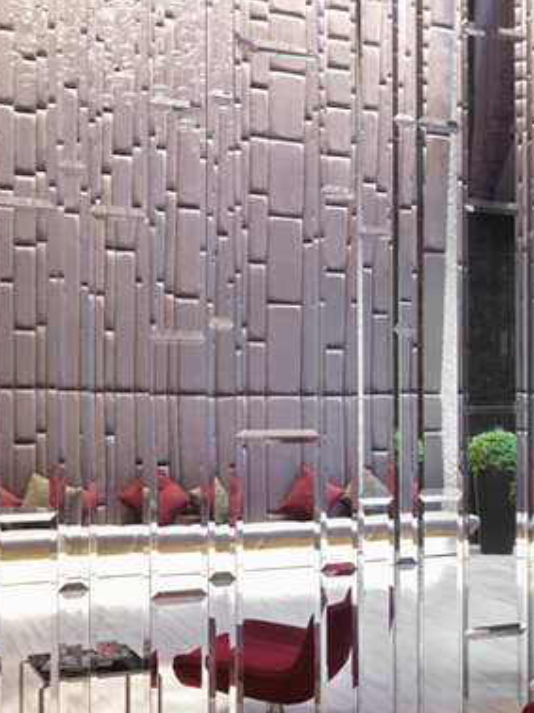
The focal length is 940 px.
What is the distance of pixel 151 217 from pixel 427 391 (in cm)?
112

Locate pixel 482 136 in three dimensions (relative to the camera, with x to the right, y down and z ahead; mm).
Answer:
(766, -772, 3432)

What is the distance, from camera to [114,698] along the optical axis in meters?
2.78

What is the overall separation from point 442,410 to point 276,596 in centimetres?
89

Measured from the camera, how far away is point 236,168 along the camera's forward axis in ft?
10.0

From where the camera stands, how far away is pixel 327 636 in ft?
10.1

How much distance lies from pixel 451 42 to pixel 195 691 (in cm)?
237

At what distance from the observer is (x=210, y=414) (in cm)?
296

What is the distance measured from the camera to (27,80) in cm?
279

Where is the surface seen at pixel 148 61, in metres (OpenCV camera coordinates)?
(-0.35, -0.87, 2.94)

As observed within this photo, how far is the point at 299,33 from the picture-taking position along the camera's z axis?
10.4 ft

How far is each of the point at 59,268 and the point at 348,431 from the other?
1.07 meters

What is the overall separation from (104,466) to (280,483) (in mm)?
585

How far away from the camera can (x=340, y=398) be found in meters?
3.15

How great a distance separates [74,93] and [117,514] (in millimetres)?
1242

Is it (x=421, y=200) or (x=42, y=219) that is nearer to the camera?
(x=42, y=219)

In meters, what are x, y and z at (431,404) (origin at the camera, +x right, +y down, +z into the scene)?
(0.58, 0.17, 3.28)

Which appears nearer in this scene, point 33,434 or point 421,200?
point 33,434

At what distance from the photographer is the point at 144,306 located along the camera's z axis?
2903 millimetres

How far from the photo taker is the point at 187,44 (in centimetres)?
299
